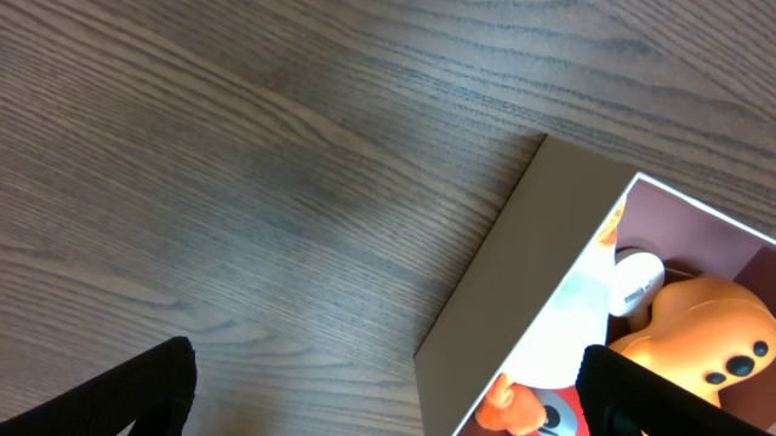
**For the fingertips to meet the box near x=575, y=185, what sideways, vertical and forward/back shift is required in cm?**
right 9.3 cm / up 0.1 cm / forward 11.2 cm

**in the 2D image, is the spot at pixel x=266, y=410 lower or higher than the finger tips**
lower

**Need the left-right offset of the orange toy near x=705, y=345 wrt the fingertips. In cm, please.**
right 18.8 cm

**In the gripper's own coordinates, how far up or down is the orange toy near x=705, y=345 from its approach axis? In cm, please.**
down 9.7 cm

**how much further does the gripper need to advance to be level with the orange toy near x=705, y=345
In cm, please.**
approx. 10.4 cm

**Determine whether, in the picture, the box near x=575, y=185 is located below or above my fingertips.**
above

